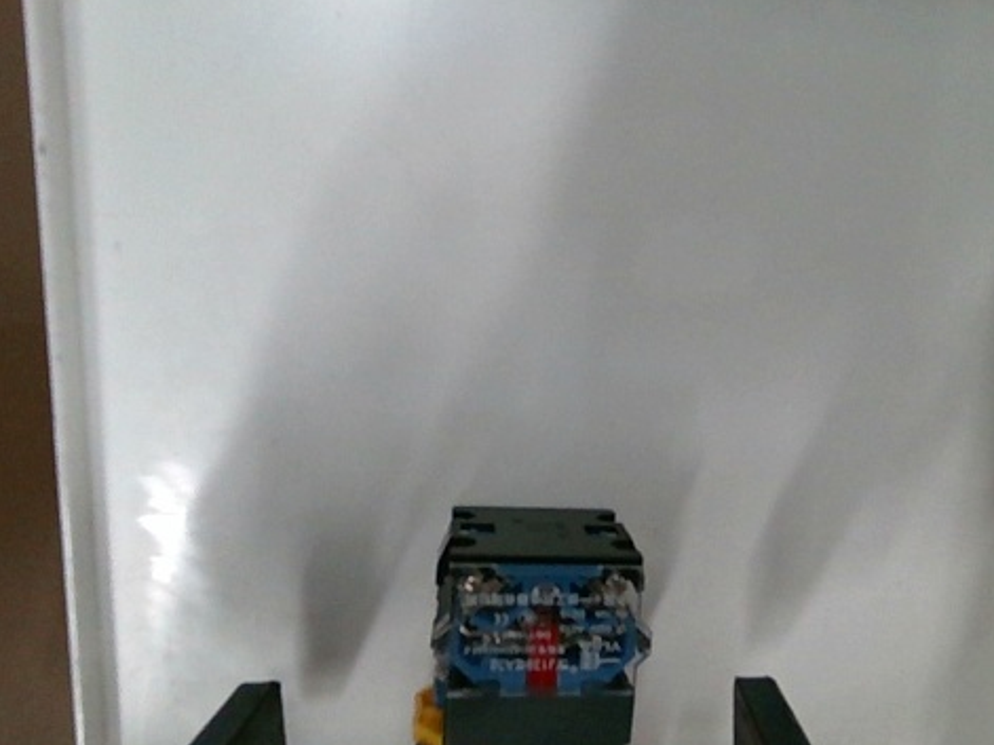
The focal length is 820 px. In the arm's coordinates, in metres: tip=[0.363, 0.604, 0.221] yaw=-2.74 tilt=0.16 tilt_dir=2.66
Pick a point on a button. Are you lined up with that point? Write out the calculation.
Button: pixel (532, 640)
Going straight down, the gripper lands at: (508, 697)
Gap right in the picture ≈ 0.005 m
Gap up in the picture ≈ 0.012 m
Picture right, in the arm's axes = (cos(yaw), sin(yaw)) = (cos(-2.74), sin(-2.74)) = (-0.920, -0.391)
Picture up, in the arm's axes = (-sin(yaw), cos(yaw)) = (0.391, -0.920)
Move = gap right * picture right + gap up * picture up = 0.005 * (-0.920, -0.391) + 0.012 * (0.391, -0.920) = (0.000, -0.013) m
New position = tip + move = (0.363, 0.604) + (0.000, -0.013) = (0.363, 0.591) m
Length of the move = sqrt(0.000^2 + (-0.013)^2) = 0.013 m
Lined up (within 0.02 m)? 0.013 < 0.02, so yes
